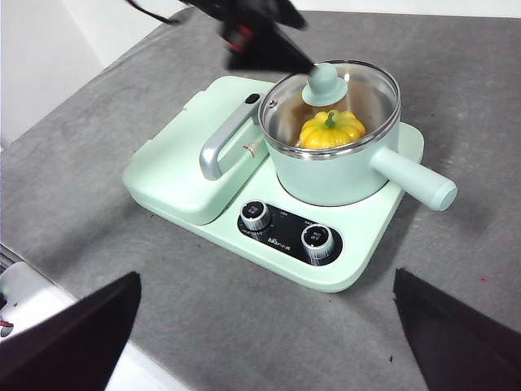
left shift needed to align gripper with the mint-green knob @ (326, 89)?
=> No
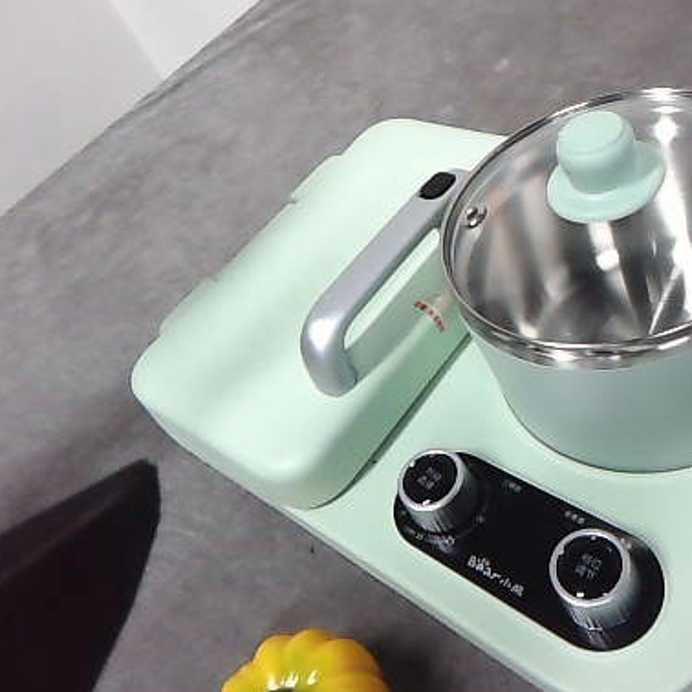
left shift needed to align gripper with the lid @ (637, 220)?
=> No
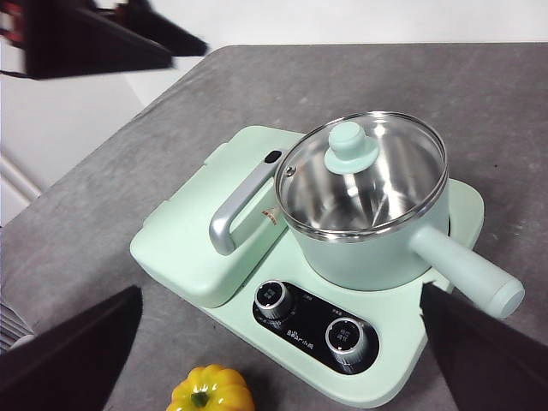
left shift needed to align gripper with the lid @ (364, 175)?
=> No
